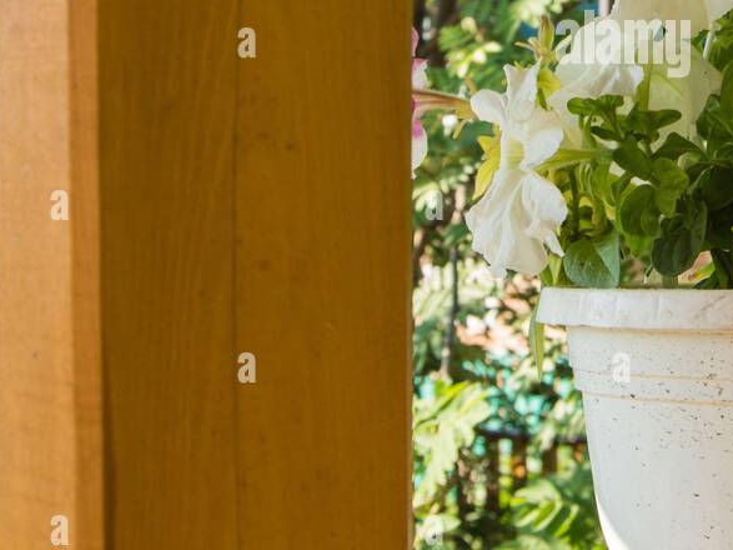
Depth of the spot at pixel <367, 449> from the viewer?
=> 38.0 inches, roughly.
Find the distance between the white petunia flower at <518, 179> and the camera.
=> It's roughly 46.7 inches from the lens.
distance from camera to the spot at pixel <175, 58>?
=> Roughly 36.2 inches from the viewpoint.
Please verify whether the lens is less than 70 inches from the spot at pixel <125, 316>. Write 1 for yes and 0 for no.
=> 1
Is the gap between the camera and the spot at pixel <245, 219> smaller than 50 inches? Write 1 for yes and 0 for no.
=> 1
